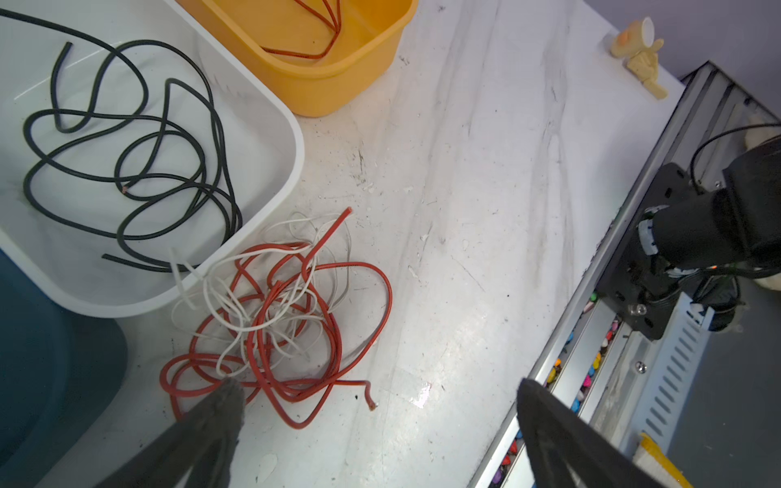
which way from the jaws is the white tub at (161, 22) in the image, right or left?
Left.
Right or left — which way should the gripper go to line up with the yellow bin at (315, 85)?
Left.
